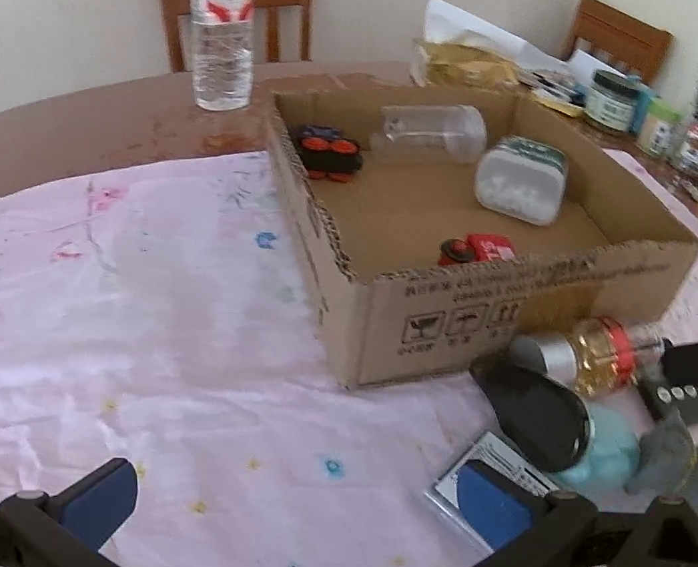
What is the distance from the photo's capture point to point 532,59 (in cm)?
123.6

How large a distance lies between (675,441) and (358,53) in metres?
1.36

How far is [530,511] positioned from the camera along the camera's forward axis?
93 mm

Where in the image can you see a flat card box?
(498, 453)

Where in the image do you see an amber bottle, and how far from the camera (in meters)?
(595, 354), 0.238 meters

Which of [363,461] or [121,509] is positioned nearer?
[121,509]

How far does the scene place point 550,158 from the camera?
356 millimetres

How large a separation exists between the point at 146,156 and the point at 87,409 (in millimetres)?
287

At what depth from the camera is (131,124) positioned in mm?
489

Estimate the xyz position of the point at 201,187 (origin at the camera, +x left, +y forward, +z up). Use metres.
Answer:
(0.117, 0.386, 0.080)

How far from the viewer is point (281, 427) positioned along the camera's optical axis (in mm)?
232

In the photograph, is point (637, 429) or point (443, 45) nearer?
point (637, 429)

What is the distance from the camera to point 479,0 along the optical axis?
1.32 metres

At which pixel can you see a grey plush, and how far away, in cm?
(688,457), 19.5 cm

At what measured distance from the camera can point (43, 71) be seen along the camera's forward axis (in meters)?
1.03

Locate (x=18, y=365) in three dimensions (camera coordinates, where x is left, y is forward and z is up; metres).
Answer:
(0.188, 0.236, -0.043)

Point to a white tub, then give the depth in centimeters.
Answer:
(521, 181), 34.2 centimeters

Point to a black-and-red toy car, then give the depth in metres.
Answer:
[326,155], 0.370 metres

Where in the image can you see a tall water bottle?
(223,19)

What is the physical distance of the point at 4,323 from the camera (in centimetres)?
25.9

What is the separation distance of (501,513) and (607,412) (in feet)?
0.54

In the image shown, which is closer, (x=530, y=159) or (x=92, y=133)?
(x=530, y=159)

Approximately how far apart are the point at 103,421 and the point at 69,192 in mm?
241
